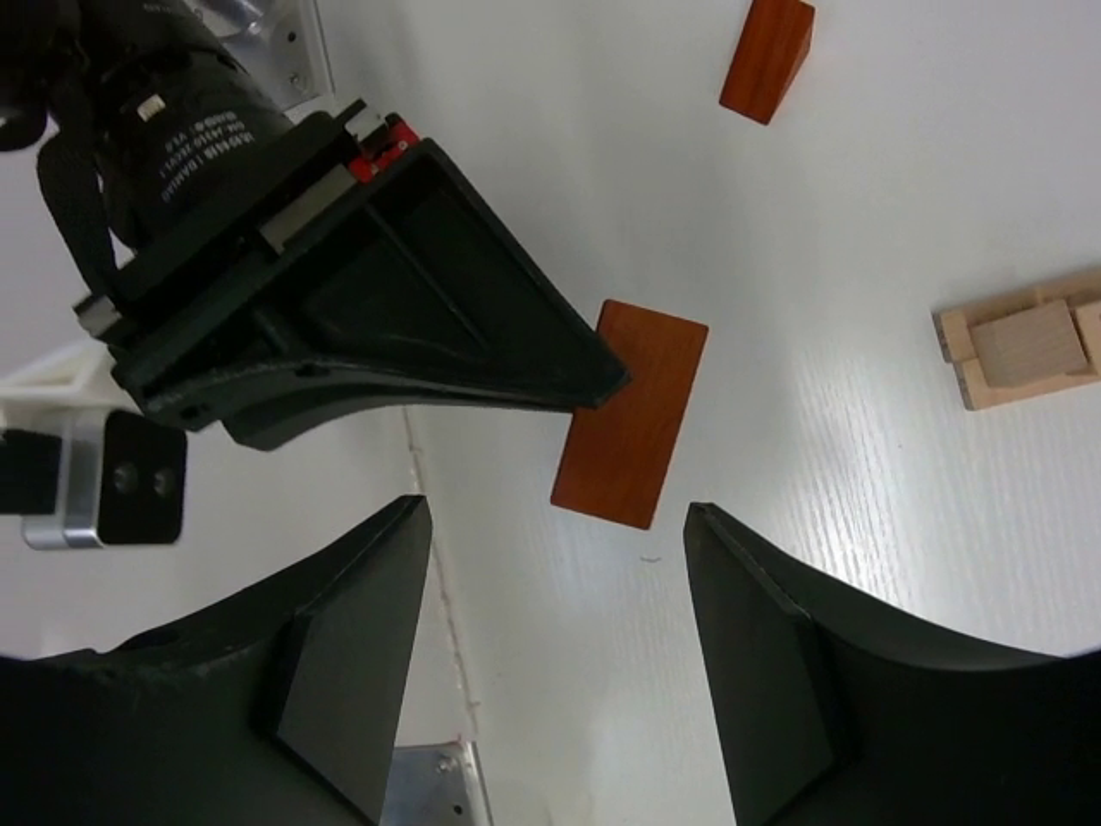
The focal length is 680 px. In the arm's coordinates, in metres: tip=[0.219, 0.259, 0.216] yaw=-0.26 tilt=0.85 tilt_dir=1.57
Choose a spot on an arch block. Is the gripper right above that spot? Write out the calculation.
Arch block: at (632, 413)
Spot straight below the gripper: (595, 492)
Offset right in the image: about 0.010 m
Offset up in the image: about 0.021 m
Image right, in the arm's axes = (cos(yaw), sin(yaw)) = (cos(-0.26), sin(-0.26)) = (0.966, -0.257)
Image up, in the arm's axes = (-sin(yaw), cos(yaw)) = (0.257, 0.966)
Move = offset right * image right + offset up * image up = 0.010 * (0.966, -0.257) + 0.021 * (0.257, 0.966) = (0.015, 0.018) m
Goal = tip + move = (0.219, 0.259) + (0.015, 0.018) = (0.234, 0.277) m
Length of the move = sqrt(0.015^2 + 0.018^2) = 0.023 m
Lined up (within 0.02 m)? 0.023 >= 0.02, so no
